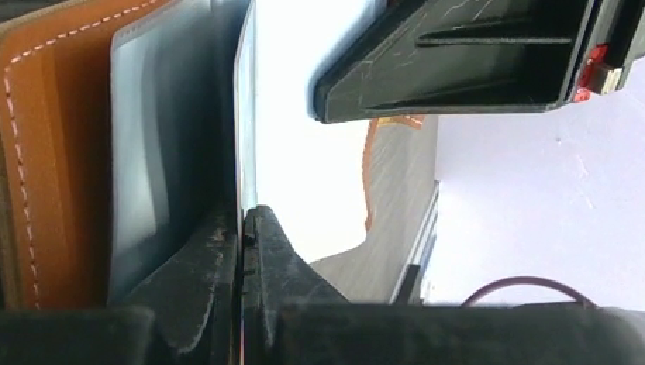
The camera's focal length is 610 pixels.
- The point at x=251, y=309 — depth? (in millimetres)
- The range from the camera to the point at x=251, y=309 is 83 mm.
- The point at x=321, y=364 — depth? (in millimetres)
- The range from the camera to the point at x=321, y=364 is 33 mm.
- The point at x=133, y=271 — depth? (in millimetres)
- The range from the camera to the point at x=133, y=271 is 96 mm.
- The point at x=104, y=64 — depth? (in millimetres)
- The range from the camera to the point at x=104, y=64 is 86 mm.
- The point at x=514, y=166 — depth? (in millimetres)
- The range from the camera to the point at x=514, y=166 is 747 mm.
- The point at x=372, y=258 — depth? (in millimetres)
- The range from the camera to the point at x=372, y=258 is 404 mm.
